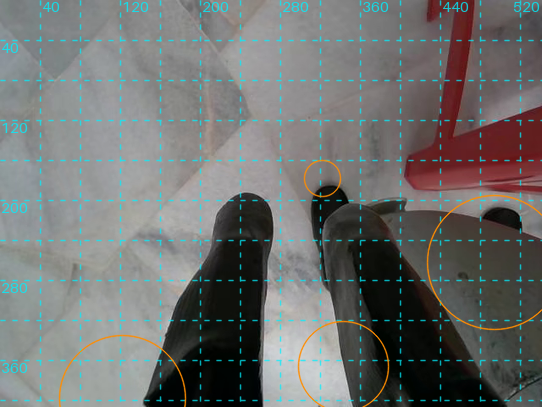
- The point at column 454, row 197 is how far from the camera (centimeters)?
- 61.0 centimeters.
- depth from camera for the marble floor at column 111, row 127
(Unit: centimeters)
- 66.1 centimeters.
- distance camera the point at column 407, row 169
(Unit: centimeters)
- 60.2 centimeters.
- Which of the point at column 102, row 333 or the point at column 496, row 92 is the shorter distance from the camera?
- The point at column 496, row 92.
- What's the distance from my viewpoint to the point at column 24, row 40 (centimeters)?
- 66.3 centimeters.
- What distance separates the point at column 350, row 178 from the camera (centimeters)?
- 62.4 centimeters.
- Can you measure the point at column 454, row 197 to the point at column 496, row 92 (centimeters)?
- 19.2 centimeters.
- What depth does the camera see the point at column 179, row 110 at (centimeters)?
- 64.3 centimeters.
